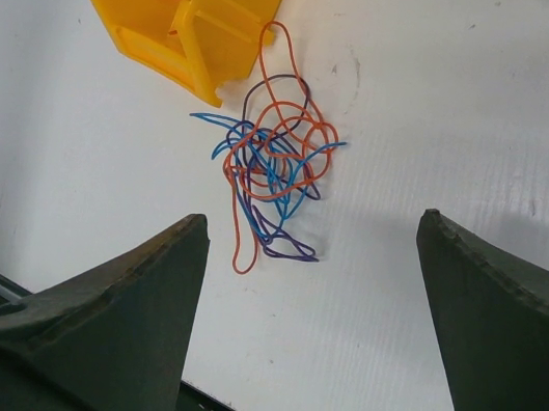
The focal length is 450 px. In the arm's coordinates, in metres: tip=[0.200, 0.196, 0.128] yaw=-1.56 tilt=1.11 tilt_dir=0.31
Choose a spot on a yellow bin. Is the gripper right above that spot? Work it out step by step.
Yellow bin: pixel (203, 54)
Going straight down, the gripper lands at: (422, 225)
Error right in the picture ≈ -0.115 m
Error up in the picture ≈ 0.104 m
Picture right, in the arm's axes = (cos(yaw), sin(yaw)) = (cos(-1.56), sin(-1.56)) = (0.011, -1.000)
Picture up, in the arm's axes = (-sin(yaw), cos(yaw)) = (1.000, 0.011)
Move = error right × picture right + error up × picture up = -0.115 × (0.011, -1.000) + 0.104 × (1.000, 0.011) = (0.103, 0.116) m
New position = tip + move = (0.200, 0.196) + (0.103, 0.116) = (0.303, 0.312) m
Length of the move = √(0.103² + 0.116²) = 0.155 m
Lined up (within 0.02 m)? 0.155 ≥ 0.02, so no
